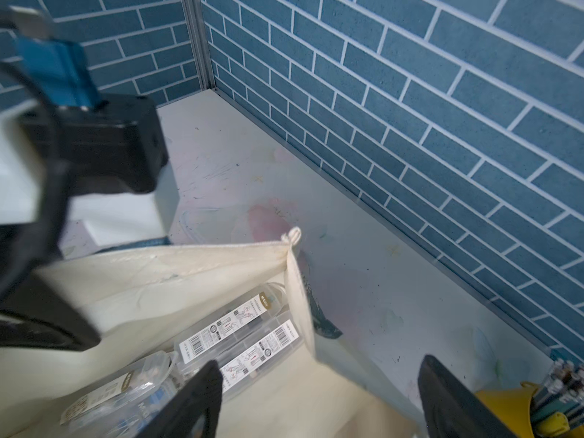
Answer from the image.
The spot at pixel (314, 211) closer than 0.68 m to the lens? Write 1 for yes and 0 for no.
1

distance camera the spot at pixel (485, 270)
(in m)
around 0.437 m

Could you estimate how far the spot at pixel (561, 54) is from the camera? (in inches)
around 9.7 in

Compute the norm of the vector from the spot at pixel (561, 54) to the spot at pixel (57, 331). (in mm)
around 488 mm

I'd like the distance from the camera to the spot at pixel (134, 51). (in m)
around 0.608 m

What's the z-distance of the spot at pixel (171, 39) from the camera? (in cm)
around 64.2 cm

